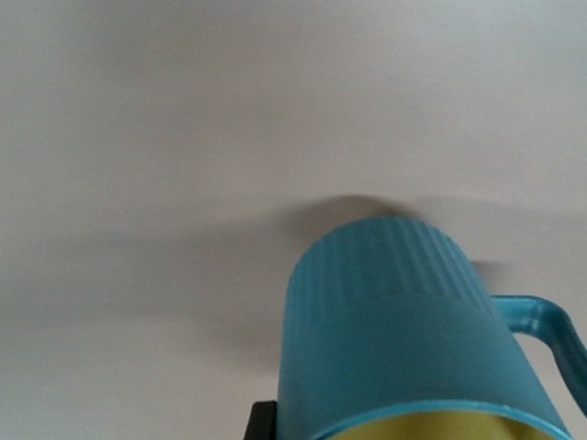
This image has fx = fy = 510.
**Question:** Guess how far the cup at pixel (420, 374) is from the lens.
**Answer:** 11.9 cm

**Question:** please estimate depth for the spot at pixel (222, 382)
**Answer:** 25.1 cm

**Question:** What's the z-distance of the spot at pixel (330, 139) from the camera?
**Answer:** 19.8 cm

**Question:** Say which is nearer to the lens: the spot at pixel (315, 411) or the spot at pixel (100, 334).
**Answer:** the spot at pixel (315, 411)

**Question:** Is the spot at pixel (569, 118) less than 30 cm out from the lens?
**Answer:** yes

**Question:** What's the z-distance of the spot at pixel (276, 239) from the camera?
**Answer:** 21.7 cm

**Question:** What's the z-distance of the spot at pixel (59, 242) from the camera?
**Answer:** 22.2 cm

